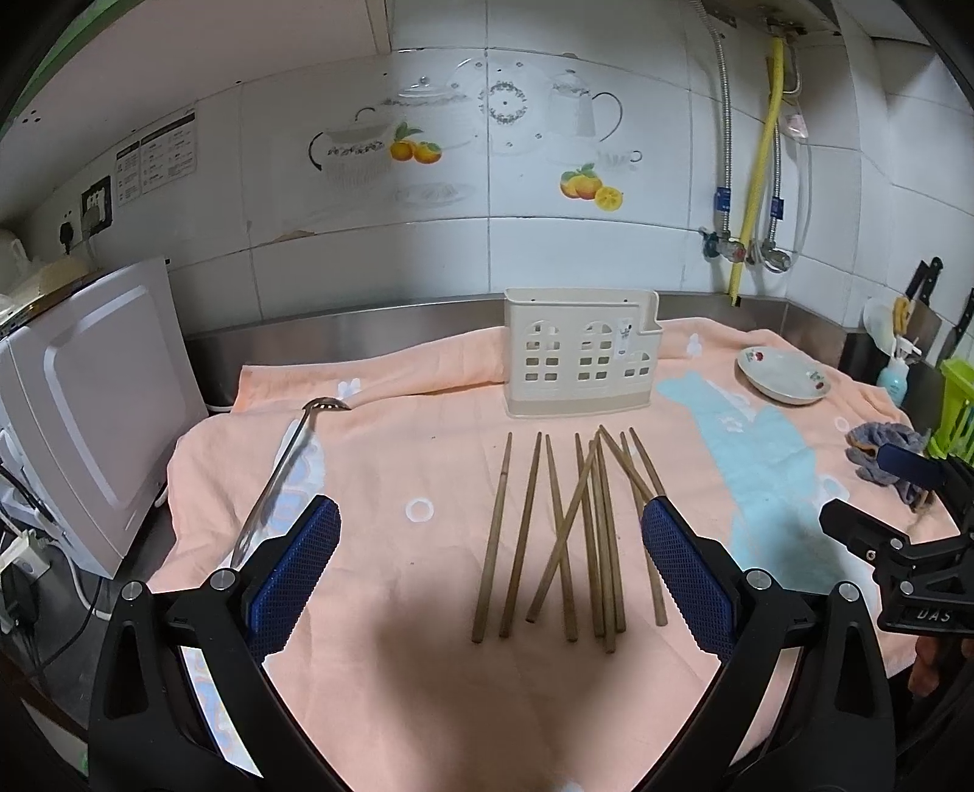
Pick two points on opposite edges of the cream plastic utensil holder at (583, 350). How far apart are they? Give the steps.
Physical size ~ 15.4 cm
Edge pixels: (583, 289), (583, 413)
Apparent size = 413 - 289 = 124 px
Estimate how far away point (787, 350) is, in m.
0.543
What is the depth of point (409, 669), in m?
0.190
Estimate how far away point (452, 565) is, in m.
0.269
